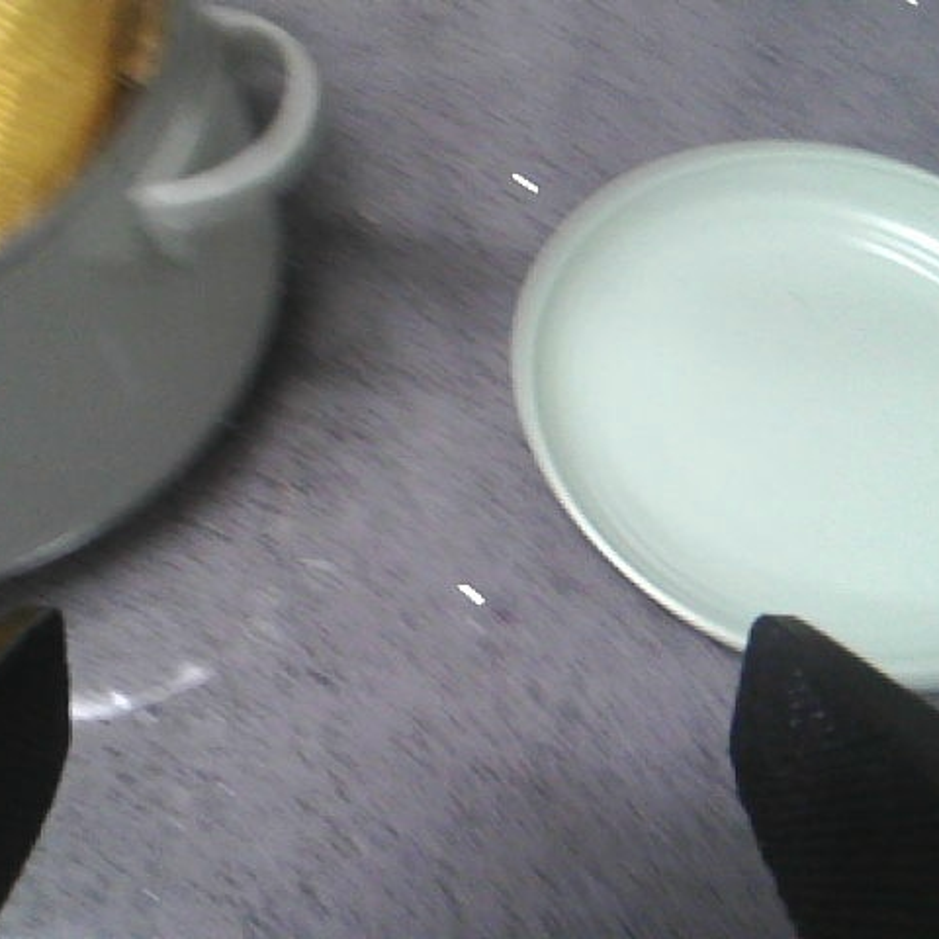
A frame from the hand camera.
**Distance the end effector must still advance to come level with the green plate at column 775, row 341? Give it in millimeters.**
237 mm.

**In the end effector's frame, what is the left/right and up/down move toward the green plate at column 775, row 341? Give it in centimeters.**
Right 13.2 cm, then down 2.2 cm.

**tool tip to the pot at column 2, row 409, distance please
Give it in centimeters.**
16.9 cm.

